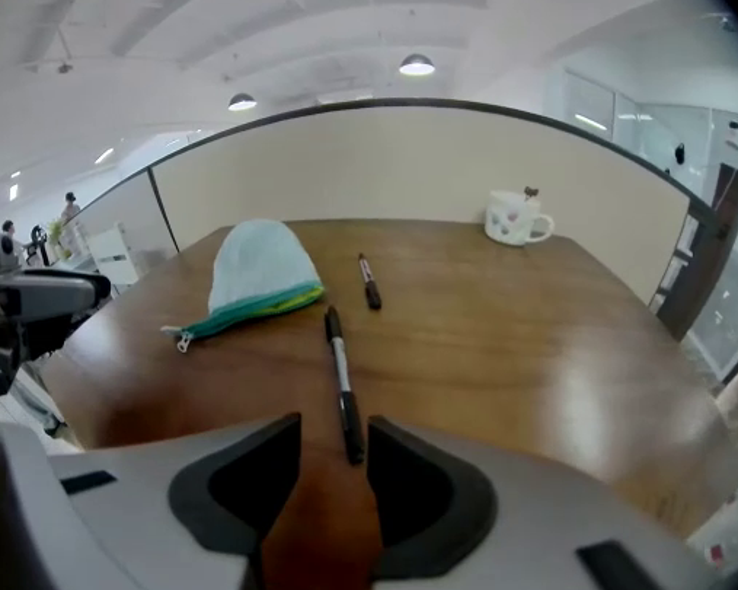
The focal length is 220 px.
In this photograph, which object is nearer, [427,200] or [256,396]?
[256,396]

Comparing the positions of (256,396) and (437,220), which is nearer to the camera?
(256,396)

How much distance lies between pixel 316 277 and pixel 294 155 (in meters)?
0.39

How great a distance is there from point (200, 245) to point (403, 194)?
518mm

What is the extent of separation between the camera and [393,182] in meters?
0.48

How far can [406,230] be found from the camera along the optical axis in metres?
0.45

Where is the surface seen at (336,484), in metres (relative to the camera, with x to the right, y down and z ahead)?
(-0.015, 0.110, 0.102)

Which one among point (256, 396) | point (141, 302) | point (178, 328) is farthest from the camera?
point (141, 302)

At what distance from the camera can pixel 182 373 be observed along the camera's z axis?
0.504 feet

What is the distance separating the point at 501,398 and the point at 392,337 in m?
0.10

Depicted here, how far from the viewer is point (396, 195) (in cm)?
49.8

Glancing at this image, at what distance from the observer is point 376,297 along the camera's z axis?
24.4cm

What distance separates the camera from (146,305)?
24.4 cm

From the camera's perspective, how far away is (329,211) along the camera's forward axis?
0.54 m

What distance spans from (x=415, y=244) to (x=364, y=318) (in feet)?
0.72

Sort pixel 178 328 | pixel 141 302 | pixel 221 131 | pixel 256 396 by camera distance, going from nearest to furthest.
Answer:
1. pixel 256 396
2. pixel 178 328
3. pixel 141 302
4. pixel 221 131

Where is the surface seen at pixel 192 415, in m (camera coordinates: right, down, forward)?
(-0.135, 0.095, 0.123)

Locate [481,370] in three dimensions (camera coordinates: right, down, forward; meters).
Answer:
(0.095, 0.062, 0.172)

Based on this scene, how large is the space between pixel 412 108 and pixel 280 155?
322 millimetres

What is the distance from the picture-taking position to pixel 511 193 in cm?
41.4

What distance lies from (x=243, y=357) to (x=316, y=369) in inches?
2.85

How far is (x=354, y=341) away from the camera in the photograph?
19.9cm

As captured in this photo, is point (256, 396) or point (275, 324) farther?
point (275, 324)
